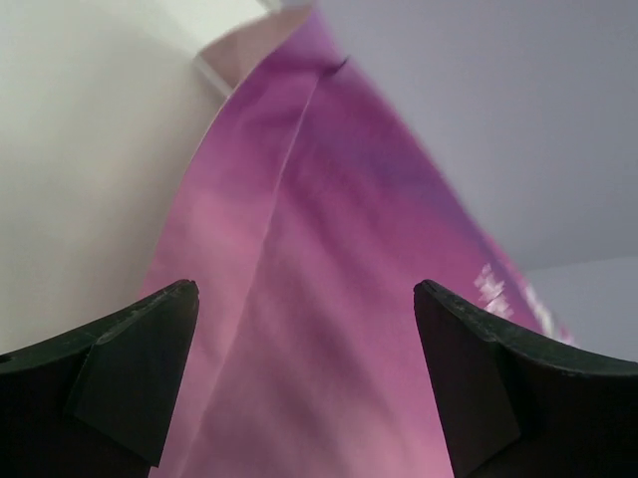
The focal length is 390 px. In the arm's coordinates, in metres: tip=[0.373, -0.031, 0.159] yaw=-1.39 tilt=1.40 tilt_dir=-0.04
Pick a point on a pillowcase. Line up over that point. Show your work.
Pillowcase: at (329, 249)
Where the gripper would land: (214, 310)
Gap right in the image: about 0.045 m
Gap up in the image: about 0.037 m
Image right, in the arm's axes = (cos(yaw), sin(yaw)) = (cos(-1.39), sin(-1.39)) = (0.180, -0.984)
Image up, in the arm's axes = (-sin(yaw), cos(yaw)) = (0.984, 0.180)
Move = gap right * image right + gap up * image up = 0.045 * (0.180, -0.984) + 0.037 * (0.984, 0.180) = (0.045, -0.038) m
Goal = tip + move = (0.373, -0.031) + (0.045, -0.038) = (0.418, -0.069) m
Length of the move = sqrt(0.045^2 + (-0.038)^2) = 0.059 m
Already lined up (within 0.02 m)? 0.059 >= 0.02, so no
